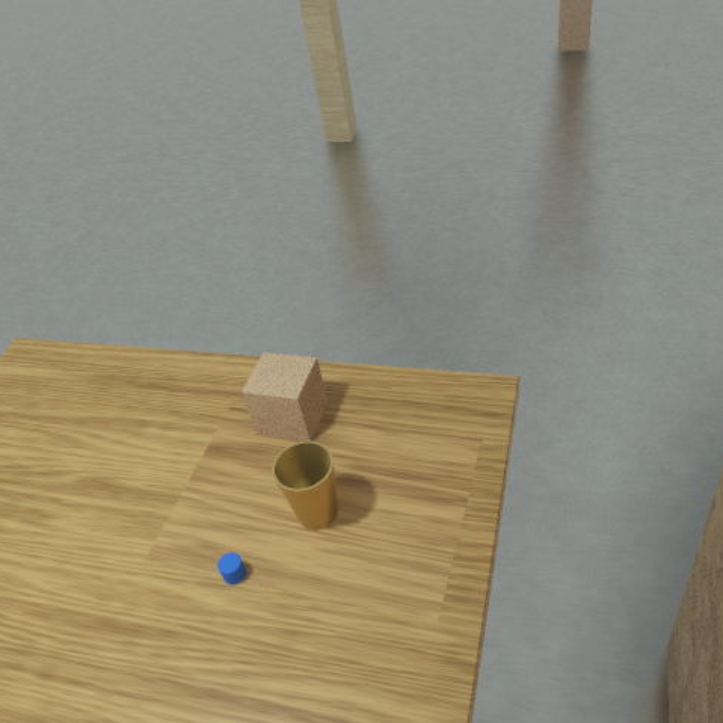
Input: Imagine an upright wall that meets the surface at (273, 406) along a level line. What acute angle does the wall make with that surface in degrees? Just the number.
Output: 0
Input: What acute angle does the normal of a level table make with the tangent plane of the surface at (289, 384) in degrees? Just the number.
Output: 90
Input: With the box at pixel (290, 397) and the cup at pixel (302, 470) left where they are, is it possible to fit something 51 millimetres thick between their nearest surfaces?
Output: Yes
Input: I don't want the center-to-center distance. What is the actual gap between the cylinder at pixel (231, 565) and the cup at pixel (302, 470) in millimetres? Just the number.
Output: 79
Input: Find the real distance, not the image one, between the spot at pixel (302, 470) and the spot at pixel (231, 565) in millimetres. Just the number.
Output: 135
